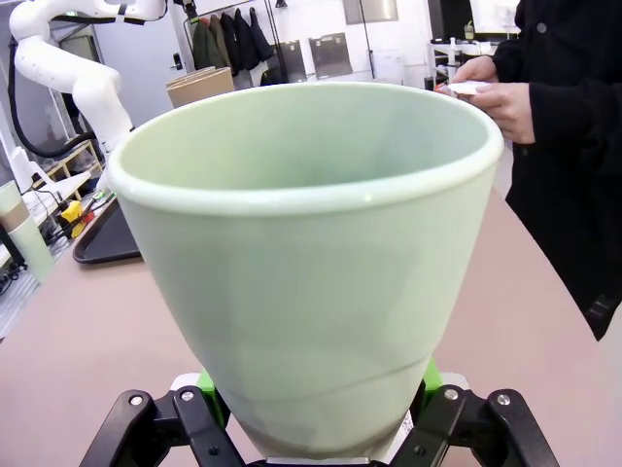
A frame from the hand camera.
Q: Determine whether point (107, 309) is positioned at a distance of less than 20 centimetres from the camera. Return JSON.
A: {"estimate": false}
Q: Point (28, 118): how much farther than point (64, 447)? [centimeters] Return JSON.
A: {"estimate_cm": 221.5}
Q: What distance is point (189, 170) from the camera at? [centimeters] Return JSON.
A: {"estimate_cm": 10.1}
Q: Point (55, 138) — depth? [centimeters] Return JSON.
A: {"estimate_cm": 282.1}
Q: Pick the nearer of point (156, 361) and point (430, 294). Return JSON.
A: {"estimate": "point (430, 294)"}
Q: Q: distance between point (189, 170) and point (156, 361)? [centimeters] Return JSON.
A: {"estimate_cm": 20.9}
